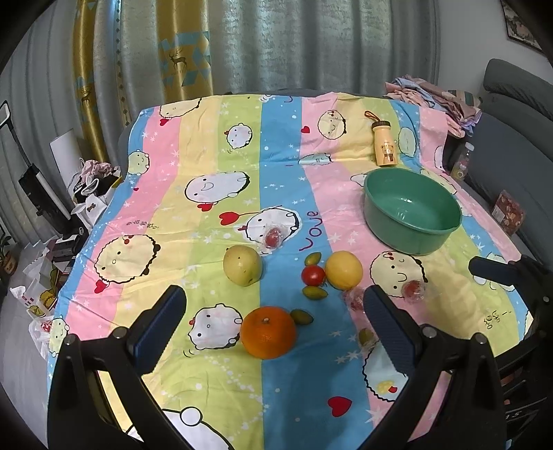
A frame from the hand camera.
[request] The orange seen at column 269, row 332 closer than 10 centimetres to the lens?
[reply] no
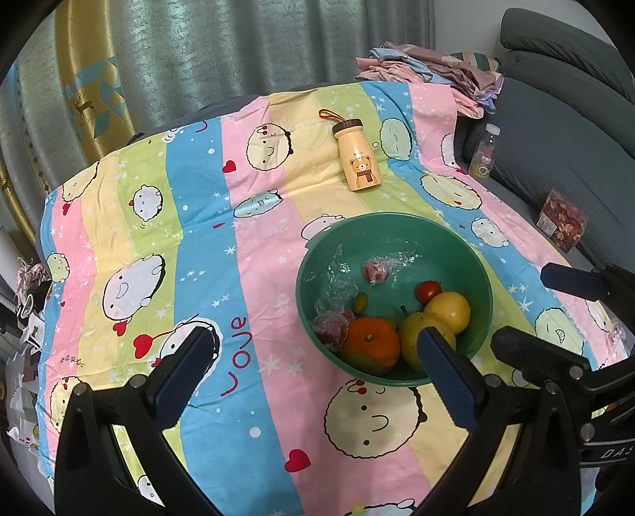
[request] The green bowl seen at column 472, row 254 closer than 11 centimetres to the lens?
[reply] no
